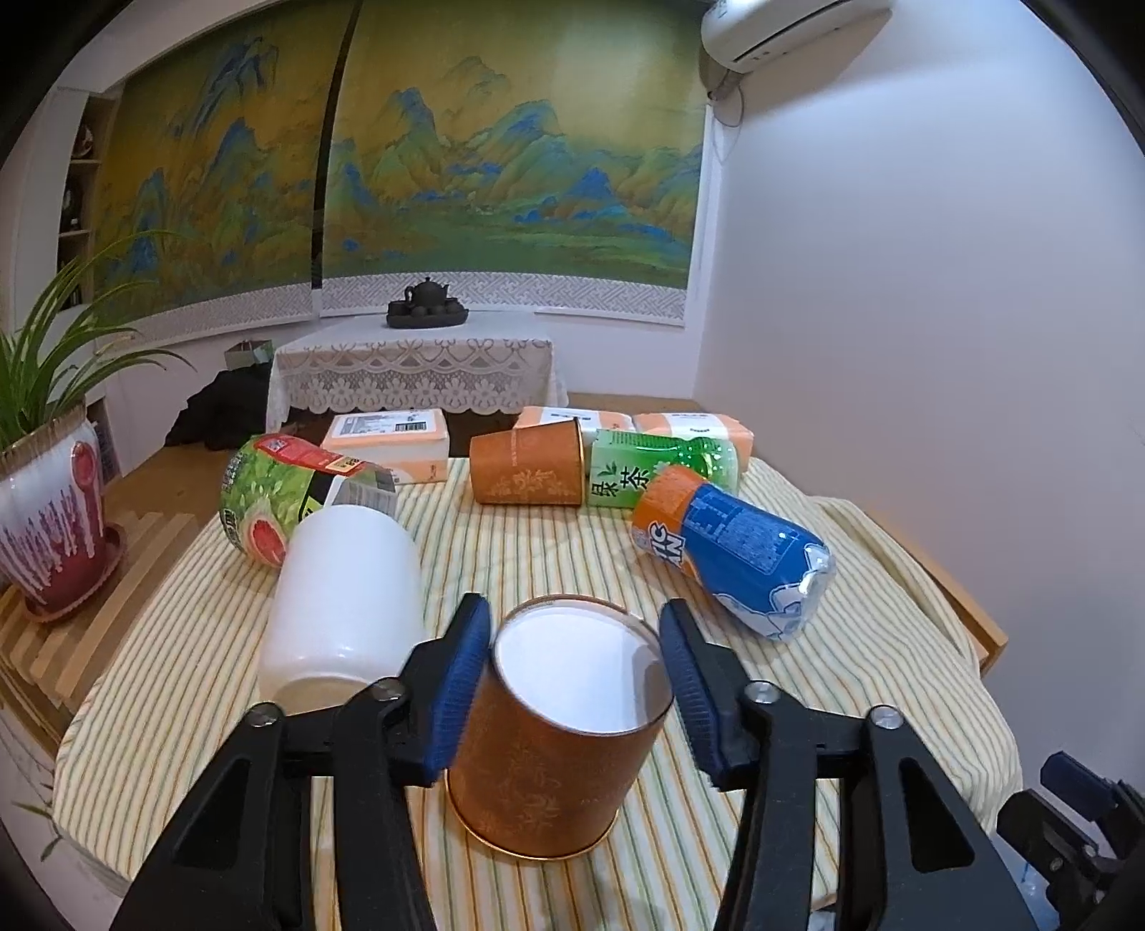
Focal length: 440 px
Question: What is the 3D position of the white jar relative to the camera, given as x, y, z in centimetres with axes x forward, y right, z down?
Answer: (13.7, -8.4, 5.0)

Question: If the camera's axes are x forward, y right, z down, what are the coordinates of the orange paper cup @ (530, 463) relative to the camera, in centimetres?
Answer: (32.5, -3.3, -1.8)

